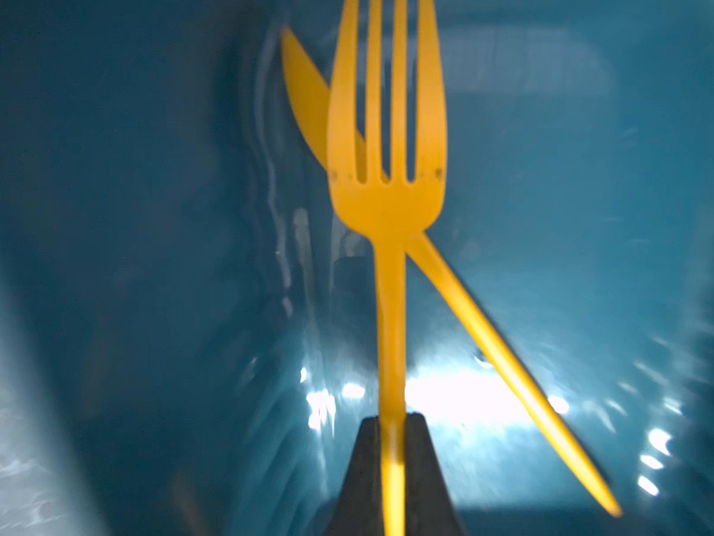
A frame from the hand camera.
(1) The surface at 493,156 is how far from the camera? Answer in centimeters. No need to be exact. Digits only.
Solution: 8
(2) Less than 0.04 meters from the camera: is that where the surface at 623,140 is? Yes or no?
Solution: No
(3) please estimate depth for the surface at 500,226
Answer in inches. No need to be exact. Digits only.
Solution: 4
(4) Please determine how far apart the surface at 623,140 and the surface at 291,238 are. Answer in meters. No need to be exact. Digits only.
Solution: 0.10
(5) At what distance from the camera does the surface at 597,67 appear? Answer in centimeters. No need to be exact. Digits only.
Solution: 7
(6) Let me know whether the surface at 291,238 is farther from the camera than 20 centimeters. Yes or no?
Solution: No
